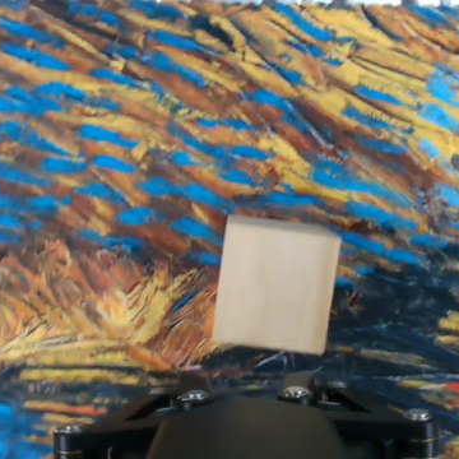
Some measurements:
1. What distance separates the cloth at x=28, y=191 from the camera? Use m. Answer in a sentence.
The z-distance from the camera to the cloth at x=28, y=191 is 0.346 metres.
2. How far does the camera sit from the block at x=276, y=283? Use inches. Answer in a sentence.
Measured from the camera, the block at x=276, y=283 is 11.8 inches away.
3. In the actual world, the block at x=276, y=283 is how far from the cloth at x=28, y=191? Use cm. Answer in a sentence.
The segment joining the block at x=276, y=283 and the cloth at x=28, y=191 has a length of 16.2 centimetres.
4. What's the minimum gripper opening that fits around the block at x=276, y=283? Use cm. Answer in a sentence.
The block at x=276, y=283 has a width of 6.0 centimetres.
